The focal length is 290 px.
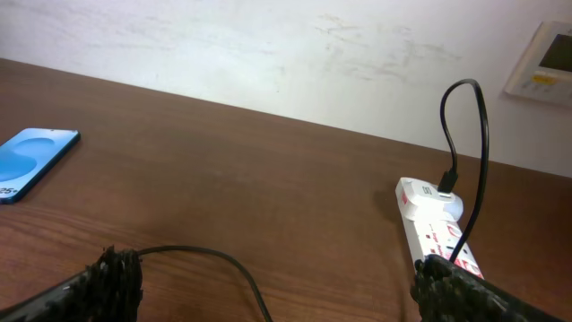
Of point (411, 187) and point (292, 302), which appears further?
point (411, 187)

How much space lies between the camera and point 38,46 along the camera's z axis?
2.061 feet

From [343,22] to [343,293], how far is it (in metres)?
0.450

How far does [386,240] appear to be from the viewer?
14.13 inches

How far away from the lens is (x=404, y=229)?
38.2 cm

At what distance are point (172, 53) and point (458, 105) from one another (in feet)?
1.911

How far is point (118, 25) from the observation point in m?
0.582

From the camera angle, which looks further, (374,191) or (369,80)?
(369,80)

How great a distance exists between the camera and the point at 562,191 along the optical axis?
55.0cm

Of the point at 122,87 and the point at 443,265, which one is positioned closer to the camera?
the point at 443,265

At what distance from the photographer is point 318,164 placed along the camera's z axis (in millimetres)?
487

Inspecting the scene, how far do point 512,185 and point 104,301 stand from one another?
0.658 metres

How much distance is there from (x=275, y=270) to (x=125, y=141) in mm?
318

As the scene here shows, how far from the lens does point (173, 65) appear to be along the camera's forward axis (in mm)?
606

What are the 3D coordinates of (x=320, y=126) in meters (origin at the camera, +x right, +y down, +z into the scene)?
(0.073, -0.072, 0.618)

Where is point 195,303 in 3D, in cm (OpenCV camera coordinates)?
(-7.9, 12.5, 25.3)

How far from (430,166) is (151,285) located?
498 mm

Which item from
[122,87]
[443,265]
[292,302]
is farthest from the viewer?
[122,87]

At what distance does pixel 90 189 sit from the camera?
348mm

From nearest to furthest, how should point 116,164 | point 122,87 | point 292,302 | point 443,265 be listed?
point 443,265, point 292,302, point 116,164, point 122,87

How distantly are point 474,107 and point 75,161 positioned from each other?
0.683 meters

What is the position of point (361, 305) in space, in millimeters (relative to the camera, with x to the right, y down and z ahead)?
(73, 139, 279)

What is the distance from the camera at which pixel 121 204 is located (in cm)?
33.8
